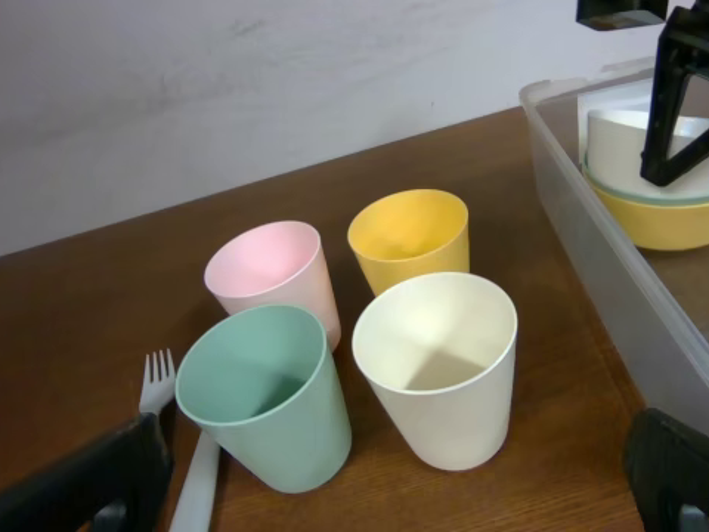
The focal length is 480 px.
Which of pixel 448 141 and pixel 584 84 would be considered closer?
pixel 584 84

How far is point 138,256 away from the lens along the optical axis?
1.814 ft

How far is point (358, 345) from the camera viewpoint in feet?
0.743

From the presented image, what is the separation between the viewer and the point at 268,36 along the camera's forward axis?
529 millimetres

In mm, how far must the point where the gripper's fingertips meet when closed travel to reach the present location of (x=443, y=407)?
111

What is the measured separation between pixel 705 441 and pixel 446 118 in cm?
57.3

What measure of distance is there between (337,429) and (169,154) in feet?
1.489

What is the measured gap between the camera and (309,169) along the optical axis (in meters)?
0.616

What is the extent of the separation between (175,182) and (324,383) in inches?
18.19

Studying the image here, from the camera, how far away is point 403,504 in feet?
0.804

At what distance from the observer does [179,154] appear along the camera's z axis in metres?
0.595

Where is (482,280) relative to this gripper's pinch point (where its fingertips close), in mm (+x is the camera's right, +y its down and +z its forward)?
(55, -27, 141)

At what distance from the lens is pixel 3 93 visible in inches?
21.40

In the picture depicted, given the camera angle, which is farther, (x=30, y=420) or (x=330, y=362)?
(x=30, y=420)

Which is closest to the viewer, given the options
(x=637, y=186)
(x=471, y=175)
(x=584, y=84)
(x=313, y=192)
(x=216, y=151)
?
(x=637, y=186)

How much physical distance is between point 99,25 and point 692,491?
609 millimetres

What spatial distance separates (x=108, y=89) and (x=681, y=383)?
59.3cm

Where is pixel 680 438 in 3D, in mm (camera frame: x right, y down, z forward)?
(54, 29, 74)

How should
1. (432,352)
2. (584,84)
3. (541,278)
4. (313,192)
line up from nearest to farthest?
(432,352)
(541,278)
(584,84)
(313,192)

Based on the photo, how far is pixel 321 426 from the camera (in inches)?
9.47

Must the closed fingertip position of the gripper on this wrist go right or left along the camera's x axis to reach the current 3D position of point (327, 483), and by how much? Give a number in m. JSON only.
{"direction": "left", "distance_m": 0.024}

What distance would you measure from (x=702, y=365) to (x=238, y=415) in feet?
0.765

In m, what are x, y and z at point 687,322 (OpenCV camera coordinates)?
(0.128, 0.022, 0.171)

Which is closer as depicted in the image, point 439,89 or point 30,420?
point 30,420

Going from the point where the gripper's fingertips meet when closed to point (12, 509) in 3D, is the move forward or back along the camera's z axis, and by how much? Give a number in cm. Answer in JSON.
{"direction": "back", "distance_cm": 3.0}

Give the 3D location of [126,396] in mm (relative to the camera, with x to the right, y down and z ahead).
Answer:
(-169, 98, 374)

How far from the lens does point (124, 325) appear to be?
451 mm
